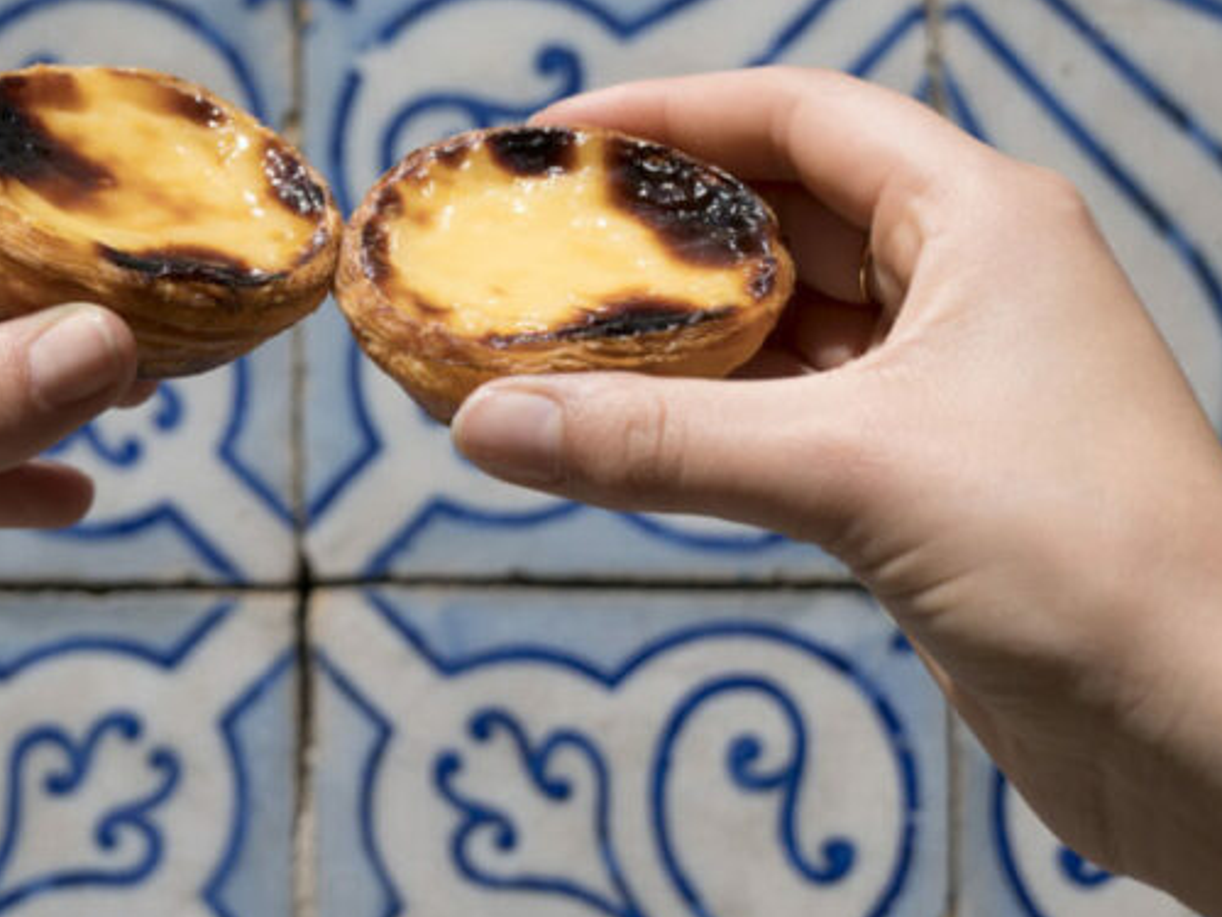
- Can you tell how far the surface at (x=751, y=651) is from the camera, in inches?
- 19 in
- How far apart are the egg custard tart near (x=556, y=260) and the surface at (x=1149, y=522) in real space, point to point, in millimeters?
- 100 mm
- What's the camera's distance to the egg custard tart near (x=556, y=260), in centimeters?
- 39 cm
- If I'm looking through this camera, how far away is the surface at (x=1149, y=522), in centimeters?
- 35 cm
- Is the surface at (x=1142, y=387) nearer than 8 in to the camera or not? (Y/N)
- N
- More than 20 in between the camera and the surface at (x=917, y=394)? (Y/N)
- N
